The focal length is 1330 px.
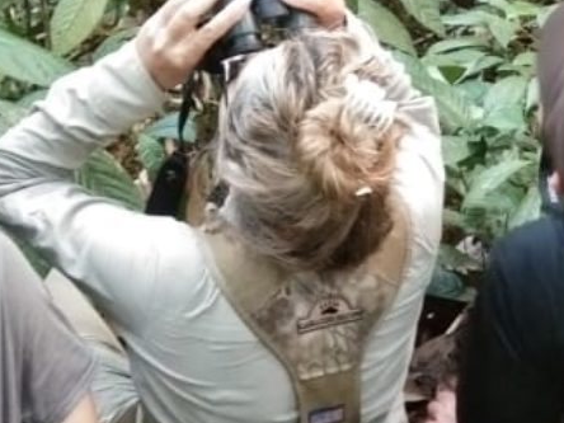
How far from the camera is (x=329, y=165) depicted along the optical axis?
1.71 m

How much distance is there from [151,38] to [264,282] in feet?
1.27

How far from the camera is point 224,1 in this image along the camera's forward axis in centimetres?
198

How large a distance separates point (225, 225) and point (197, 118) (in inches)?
23.8

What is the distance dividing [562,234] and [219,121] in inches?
23.2

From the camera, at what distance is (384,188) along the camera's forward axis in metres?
1.80

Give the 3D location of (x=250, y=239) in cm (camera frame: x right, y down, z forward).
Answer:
(-4, 4, 182)

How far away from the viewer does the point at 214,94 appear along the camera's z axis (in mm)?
2320

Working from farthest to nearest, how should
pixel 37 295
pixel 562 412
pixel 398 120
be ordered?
pixel 562 412 → pixel 398 120 → pixel 37 295

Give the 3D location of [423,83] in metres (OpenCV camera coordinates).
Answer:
(0.27, -0.25, 2.56)

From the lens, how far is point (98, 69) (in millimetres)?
1949

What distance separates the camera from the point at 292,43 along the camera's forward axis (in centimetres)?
182

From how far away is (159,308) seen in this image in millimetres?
1880

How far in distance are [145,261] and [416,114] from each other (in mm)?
550

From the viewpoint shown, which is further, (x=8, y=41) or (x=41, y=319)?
(x=8, y=41)

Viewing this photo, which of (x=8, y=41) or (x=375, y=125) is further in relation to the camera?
(x=8, y=41)

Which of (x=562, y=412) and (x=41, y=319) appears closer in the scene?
(x=41, y=319)

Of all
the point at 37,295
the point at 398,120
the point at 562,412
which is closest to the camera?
the point at 37,295

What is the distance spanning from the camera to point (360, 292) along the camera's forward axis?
6.24 ft

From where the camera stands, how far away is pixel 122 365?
95.2 inches

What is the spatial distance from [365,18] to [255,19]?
647 mm

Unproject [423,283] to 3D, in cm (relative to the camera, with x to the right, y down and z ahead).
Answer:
(22, 11, 202)

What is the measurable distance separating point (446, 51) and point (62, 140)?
126 cm
